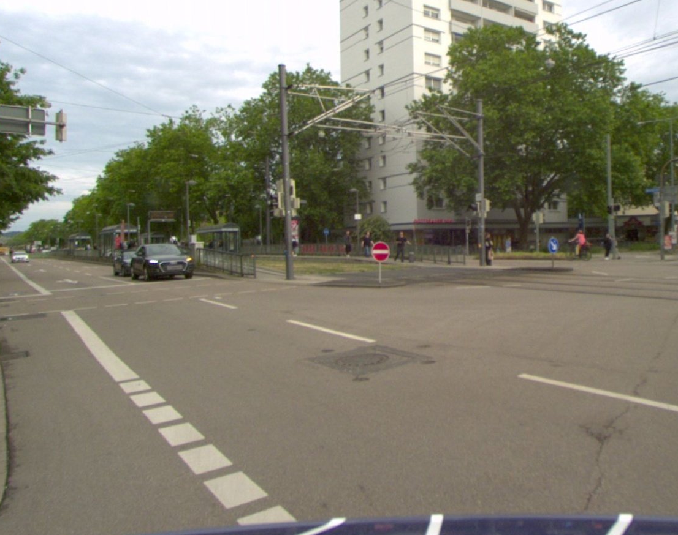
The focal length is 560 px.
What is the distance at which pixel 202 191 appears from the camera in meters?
71.6

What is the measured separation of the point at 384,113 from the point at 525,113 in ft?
91.9

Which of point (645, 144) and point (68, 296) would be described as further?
point (645, 144)

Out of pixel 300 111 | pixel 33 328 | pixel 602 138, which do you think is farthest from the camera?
pixel 300 111

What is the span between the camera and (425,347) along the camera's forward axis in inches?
334

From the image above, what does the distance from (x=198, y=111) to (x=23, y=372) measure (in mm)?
75249

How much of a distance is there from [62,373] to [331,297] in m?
7.75

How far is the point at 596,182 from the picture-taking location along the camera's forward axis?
46653mm

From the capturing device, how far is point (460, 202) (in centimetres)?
5347

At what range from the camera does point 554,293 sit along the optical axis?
540 inches

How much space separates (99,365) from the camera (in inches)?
365

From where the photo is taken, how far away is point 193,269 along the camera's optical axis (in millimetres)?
25708

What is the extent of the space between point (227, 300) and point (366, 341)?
804cm

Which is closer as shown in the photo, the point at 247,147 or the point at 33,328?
the point at 33,328

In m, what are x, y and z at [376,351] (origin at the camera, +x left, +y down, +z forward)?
(-0.65, 1.24, 8.42)

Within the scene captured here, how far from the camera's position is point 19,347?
37.1 feet

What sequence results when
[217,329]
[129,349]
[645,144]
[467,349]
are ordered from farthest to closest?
[645,144]
[217,329]
[129,349]
[467,349]

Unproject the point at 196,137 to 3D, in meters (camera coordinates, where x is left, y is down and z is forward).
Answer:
(16.56, -16.27, 72.64)

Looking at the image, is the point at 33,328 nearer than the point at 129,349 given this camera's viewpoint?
No

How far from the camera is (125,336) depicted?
38.2 ft

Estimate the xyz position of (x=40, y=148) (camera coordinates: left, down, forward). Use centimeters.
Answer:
(1606, -678, 3446)

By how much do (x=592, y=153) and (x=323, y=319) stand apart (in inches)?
1417

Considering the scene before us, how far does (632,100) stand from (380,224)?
26833mm
